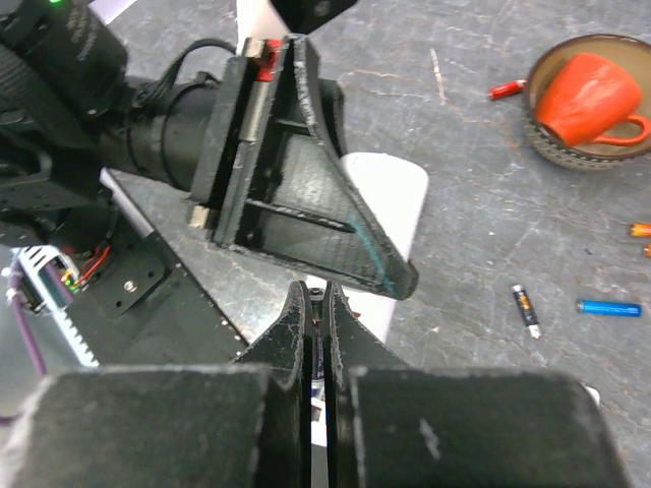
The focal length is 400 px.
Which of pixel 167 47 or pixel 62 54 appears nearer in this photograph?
pixel 62 54

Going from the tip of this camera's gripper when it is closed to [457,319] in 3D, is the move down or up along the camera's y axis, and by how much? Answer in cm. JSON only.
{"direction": "down", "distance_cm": 4.4}

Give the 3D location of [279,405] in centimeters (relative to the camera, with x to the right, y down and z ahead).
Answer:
(-0.5, 1.7, 4.3)

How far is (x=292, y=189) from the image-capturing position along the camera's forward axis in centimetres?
18.4

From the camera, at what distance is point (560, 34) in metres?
0.39

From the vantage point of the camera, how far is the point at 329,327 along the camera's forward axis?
0.334 feet

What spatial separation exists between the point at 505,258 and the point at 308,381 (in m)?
0.31

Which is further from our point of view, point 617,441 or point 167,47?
point 167,47

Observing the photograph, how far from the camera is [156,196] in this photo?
413 mm

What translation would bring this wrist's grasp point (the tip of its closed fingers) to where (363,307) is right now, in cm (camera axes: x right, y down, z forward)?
(2.1, 1.1, 3.4)

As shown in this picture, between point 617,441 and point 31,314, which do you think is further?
point 31,314

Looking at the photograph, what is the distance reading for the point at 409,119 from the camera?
0.39 m

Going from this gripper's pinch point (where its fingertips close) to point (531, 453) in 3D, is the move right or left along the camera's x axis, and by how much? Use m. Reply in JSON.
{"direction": "right", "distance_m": 0.018}

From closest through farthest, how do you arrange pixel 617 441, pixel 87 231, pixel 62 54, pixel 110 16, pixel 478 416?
1. pixel 478 416
2. pixel 62 54
3. pixel 617 441
4. pixel 87 231
5. pixel 110 16

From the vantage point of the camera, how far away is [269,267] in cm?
36.8

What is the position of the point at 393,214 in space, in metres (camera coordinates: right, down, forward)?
(0.032, -0.014, 0.182)

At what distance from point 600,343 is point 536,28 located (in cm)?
30.7

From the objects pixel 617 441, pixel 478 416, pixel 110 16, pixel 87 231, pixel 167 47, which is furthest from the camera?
pixel 110 16

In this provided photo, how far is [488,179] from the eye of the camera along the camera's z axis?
1.174 ft

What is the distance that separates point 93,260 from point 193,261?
0.325ft

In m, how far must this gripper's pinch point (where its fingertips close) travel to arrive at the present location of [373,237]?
0.04

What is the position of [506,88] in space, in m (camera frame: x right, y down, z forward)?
(0.172, -0.147, 0.371)

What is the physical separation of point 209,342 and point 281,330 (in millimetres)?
280

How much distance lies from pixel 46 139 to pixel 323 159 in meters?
0.15

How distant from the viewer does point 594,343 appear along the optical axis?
0.30m

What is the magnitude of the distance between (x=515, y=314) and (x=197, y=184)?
0.27 meters

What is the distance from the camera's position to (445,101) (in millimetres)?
389
